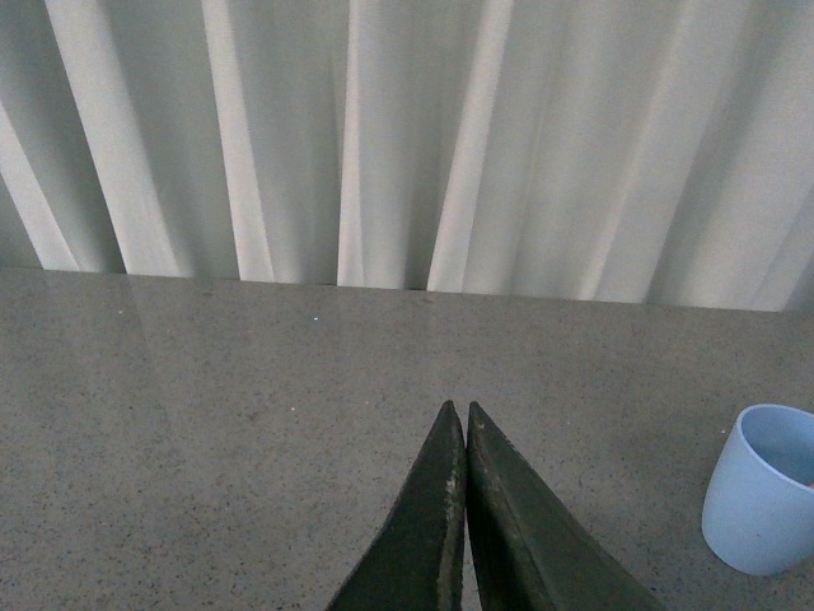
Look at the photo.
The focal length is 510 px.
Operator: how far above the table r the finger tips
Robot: 0.261 meters
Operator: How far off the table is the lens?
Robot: 0.332 meters
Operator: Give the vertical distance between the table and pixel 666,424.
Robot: 0.000 meters
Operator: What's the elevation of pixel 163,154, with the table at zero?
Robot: 0.172 meters
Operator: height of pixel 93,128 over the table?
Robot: 0.202 meters
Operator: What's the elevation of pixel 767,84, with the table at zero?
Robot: 0.274 meters
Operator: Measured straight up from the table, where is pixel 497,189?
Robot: 0.149 meters
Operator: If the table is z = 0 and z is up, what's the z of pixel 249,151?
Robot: 0.187 meters
